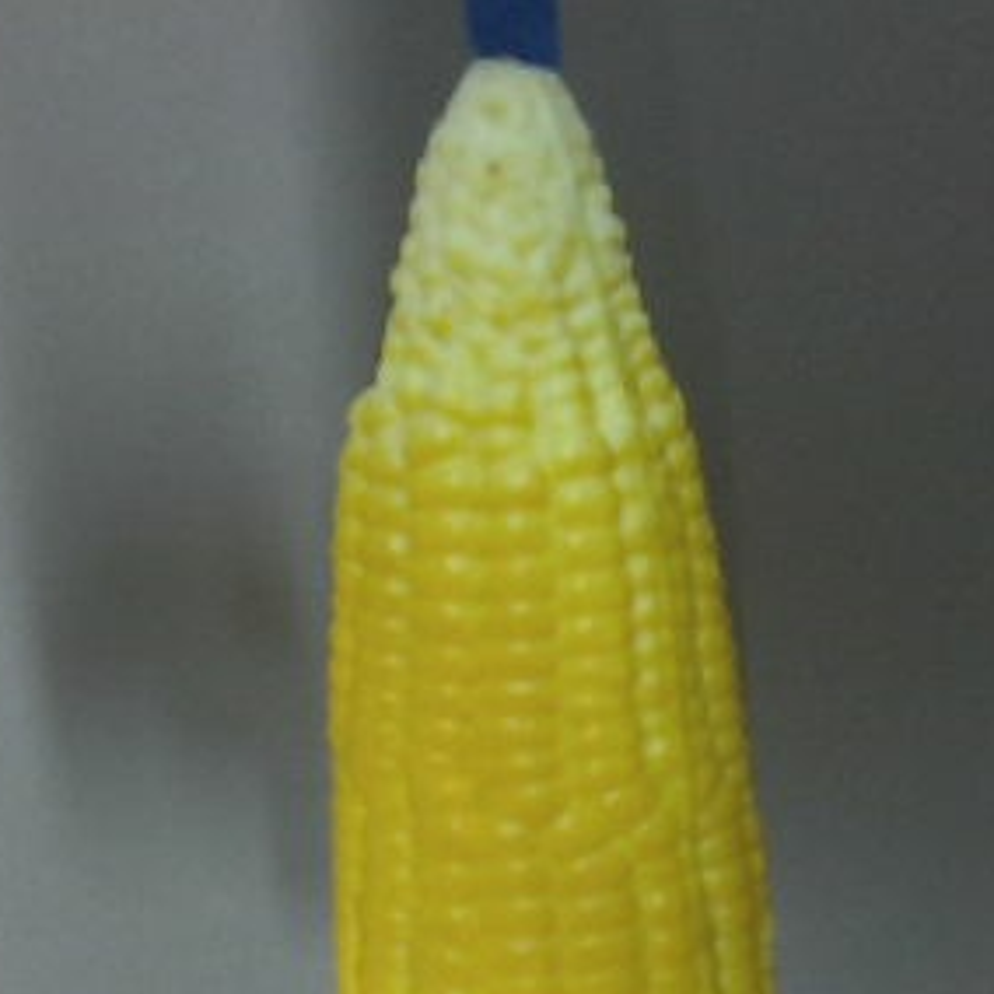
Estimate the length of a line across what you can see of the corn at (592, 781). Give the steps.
True span ≈ 4.3 cm
Edge pixels: (338, 794), (747, 774)
Apparent span = √((747 - 338)² + (794 - 774)²) = 409 px
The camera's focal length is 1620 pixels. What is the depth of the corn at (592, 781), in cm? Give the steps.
Depth = focal length × true span / apparent span = 1620 × 4.3 / 409 = 17.0 cm
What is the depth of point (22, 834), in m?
0.207
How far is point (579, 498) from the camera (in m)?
0.153
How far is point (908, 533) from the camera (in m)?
0.197
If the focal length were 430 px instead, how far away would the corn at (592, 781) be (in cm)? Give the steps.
Depth = focal length × true span / apparent span = 430 × 4.3 / 409 = 4.5 cm
